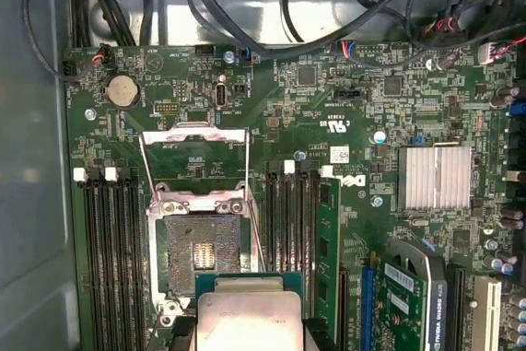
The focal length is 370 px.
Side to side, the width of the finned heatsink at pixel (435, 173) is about 4.7 centimetres.
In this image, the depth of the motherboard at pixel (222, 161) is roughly 25.0 centimetres.
